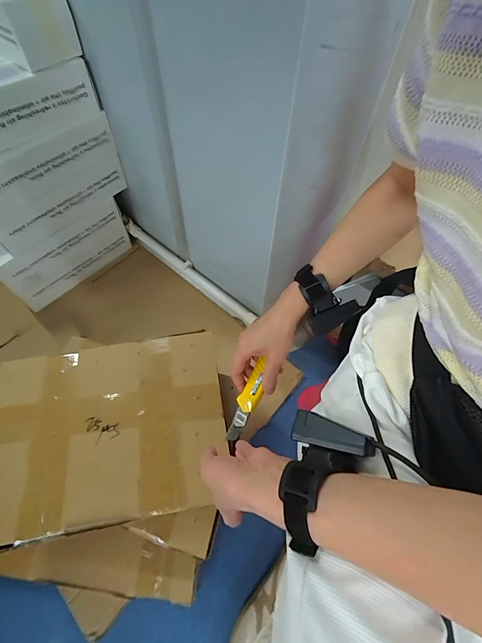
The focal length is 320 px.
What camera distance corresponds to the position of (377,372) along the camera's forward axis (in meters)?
0.337

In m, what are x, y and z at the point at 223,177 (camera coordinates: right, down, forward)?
(-0.043, -0.350, 0.731)

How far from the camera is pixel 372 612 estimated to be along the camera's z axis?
244mm

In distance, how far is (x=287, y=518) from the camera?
28.1 centimetres

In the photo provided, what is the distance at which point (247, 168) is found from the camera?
2.439 feet

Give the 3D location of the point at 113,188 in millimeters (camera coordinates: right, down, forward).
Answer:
(-335, -350, 777)

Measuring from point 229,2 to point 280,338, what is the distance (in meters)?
0.588

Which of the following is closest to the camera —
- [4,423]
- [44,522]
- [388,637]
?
[388,637]

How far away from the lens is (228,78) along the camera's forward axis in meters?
0.585

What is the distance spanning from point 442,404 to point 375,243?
0.203m

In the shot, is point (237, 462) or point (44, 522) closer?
point (237, 462)

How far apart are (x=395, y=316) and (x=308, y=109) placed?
10.05 inches

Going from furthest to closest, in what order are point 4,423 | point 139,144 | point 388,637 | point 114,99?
point 139,144 > point 114,99 > point 4,423 > point 388,637

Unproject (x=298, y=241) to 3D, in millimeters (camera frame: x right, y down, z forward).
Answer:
(93, -133, 513)

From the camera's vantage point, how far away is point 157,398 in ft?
1.675

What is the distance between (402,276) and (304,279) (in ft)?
0.390

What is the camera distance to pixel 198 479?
463mm

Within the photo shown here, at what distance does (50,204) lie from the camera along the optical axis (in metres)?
0.665

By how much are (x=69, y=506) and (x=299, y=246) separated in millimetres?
494

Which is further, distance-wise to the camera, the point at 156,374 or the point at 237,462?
the point at 156,374

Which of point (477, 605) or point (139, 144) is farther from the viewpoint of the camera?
point (139, 144)

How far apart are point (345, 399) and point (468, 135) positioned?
0.875 feet

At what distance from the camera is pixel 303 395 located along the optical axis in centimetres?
73.8
